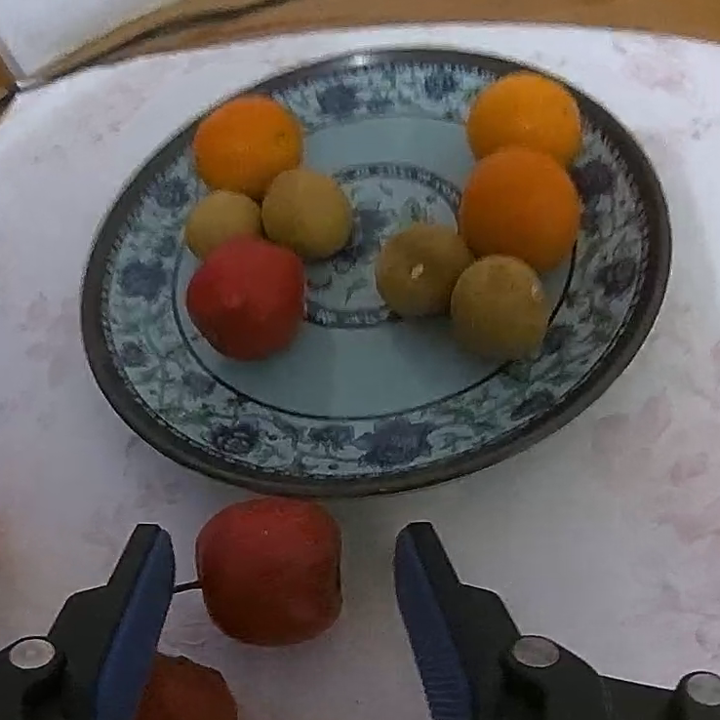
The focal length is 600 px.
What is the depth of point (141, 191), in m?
0.205
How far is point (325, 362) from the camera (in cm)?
15.9
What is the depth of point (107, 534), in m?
0.156
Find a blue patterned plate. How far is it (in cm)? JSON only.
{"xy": [375, 404], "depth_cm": 14.7}
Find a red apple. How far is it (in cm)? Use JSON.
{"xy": [266, 558], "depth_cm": 11.2}
